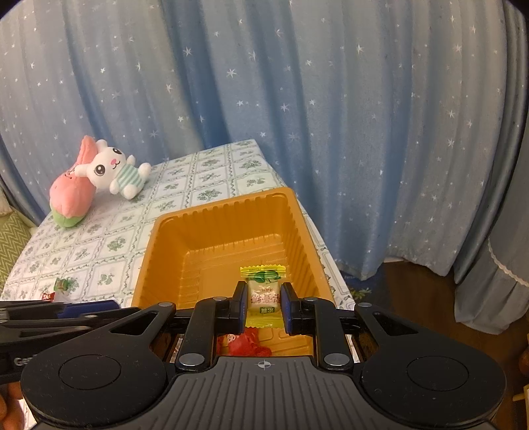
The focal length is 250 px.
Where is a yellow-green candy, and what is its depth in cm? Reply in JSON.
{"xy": [263, 293], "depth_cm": 13.2}
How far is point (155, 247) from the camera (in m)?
0.313
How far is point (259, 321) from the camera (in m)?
0.128
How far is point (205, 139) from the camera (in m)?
0.738
